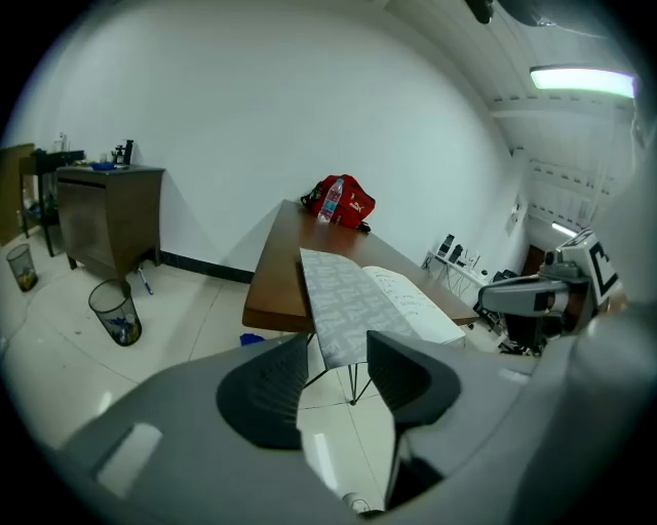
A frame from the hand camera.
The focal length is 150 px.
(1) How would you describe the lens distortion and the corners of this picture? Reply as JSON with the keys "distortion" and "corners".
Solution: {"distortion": "strong fisheye", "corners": "black"}
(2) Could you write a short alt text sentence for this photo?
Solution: A robot gripper holds an open booklet beside a wooden table with a red bag and a bottle on it.
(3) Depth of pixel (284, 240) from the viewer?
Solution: 12.7in
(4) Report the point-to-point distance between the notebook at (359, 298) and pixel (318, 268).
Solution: 3.1in
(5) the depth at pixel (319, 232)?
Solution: 20.0in
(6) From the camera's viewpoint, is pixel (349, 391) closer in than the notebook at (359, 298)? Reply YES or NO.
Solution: NO
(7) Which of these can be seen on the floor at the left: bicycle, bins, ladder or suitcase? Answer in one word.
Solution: Bins
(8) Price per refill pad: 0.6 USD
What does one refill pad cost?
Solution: 0.6 USD
